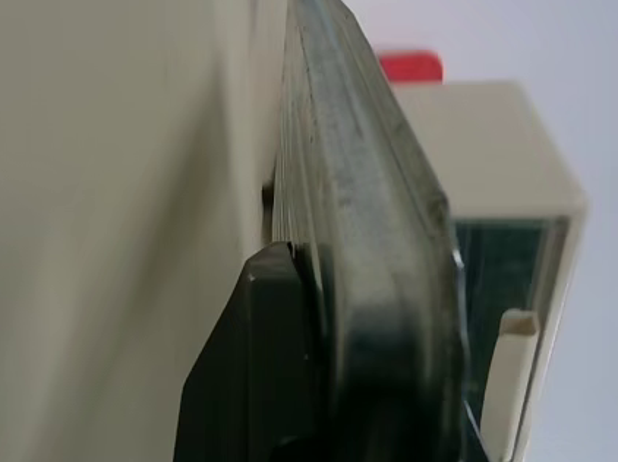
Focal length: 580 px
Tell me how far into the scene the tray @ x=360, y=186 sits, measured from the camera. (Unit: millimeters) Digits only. 66
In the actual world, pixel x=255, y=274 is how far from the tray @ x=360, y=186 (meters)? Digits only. 0.021
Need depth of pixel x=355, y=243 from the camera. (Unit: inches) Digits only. 2.4
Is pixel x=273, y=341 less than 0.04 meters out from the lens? no
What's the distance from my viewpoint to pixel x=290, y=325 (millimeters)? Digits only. 69
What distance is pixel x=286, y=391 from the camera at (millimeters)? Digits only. 63
